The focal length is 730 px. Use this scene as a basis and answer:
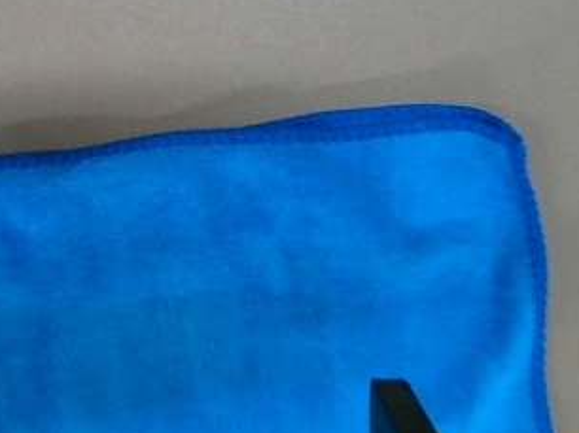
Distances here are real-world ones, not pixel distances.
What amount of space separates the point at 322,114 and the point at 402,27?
39 mm

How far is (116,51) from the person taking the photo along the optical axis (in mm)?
230

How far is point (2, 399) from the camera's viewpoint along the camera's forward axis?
0.815 ft

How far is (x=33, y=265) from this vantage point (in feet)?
0.78

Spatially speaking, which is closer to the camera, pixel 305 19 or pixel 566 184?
pixel 305 19

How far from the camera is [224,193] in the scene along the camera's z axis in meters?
0.24

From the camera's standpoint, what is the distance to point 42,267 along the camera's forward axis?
0.24 m

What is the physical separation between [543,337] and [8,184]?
189 mm

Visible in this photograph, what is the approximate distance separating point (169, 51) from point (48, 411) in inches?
5.08

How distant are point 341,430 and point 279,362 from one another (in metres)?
0.03

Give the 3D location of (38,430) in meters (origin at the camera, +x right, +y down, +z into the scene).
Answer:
(-0.086, 0.073, 0.252)

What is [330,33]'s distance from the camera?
0.778ft

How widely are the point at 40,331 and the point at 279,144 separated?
0.10 metres

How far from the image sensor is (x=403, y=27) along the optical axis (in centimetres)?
24.0

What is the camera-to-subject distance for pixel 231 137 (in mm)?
236

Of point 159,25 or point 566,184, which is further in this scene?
point 566,184

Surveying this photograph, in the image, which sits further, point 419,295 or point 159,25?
point 419,295

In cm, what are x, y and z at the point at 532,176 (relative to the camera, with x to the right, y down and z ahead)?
(8.1, -1.4, 25.7)

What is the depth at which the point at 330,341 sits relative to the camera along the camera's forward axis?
258 mm

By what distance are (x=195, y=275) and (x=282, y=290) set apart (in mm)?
30

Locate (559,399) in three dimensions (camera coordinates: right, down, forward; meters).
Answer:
(0.094, 0.064, 0.279)
